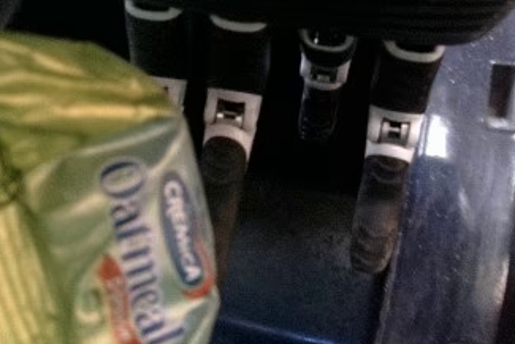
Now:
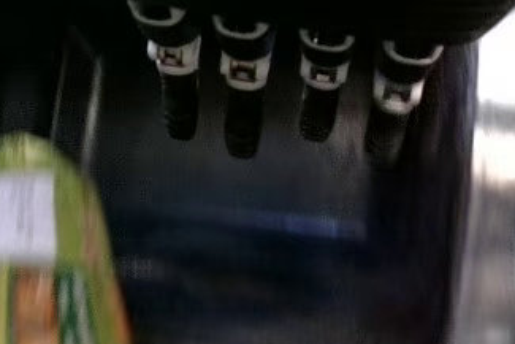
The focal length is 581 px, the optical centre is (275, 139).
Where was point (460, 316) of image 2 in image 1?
out of view
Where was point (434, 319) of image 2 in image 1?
out of view
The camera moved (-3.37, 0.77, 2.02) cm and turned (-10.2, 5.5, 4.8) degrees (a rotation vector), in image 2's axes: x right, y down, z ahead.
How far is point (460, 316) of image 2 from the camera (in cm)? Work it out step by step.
Same point in image 1: out of view, so can't triangulate
Depth by eye ≈ 15.3 cm
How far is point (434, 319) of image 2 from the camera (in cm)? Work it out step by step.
Same point in image 1: out of view, so can't triangulate
Depth by eye ≈ 16.1 cm
